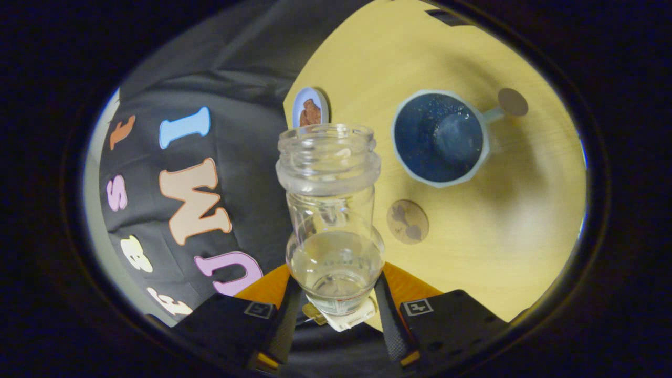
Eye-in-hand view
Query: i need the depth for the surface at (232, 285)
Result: About 535 mm.
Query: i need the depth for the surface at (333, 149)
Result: About 69 mm.
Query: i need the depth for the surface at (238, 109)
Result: About 588 mm.
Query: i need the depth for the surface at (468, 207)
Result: About 188 mm.
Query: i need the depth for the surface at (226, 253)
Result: About 546 mm.
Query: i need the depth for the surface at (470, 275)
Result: About 182 mm.
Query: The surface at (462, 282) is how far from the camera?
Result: The camera is 193 mm from the surface at (462, 282).
